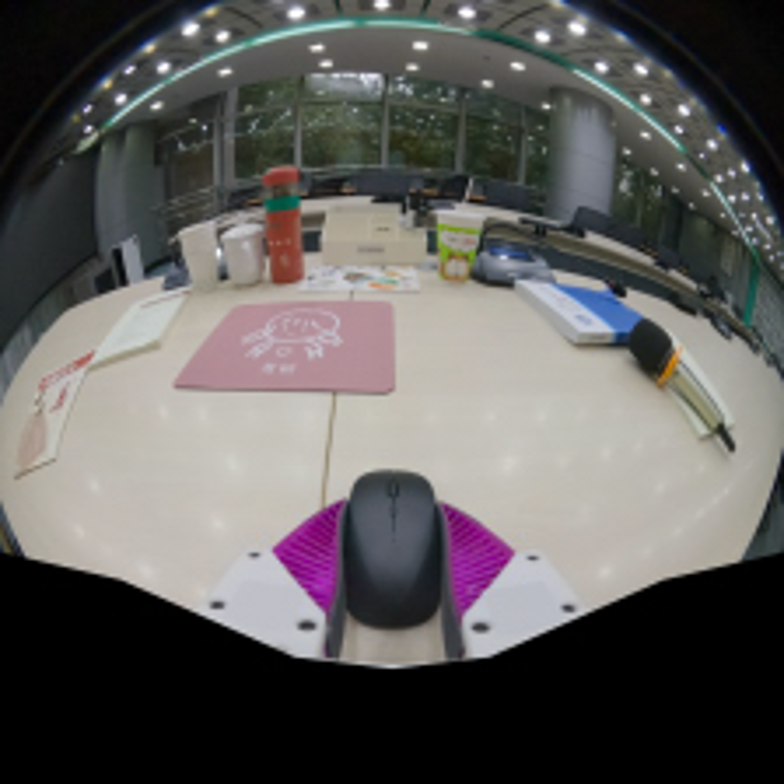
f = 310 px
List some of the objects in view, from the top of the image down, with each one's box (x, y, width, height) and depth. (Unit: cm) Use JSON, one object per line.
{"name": "red bottle", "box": [262, 164, 42, 120], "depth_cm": 42.1}
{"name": "white cup", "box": [178, 220, 39, 74], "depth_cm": 43.5}
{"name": "white cup", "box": [220, 224, 46, 63], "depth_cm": 45.5}
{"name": "grey electronic device", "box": [472, 245, 84, 42], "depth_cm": 55.1}
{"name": "colorful sticker sheet", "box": [301, 266, 119, 28], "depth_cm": 53.9}
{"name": "blue and white box", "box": [514, 280, 126, 63], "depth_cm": 42.7}
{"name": "pink mouse pad", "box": [175, 301, 221, 91], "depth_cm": 35.9}

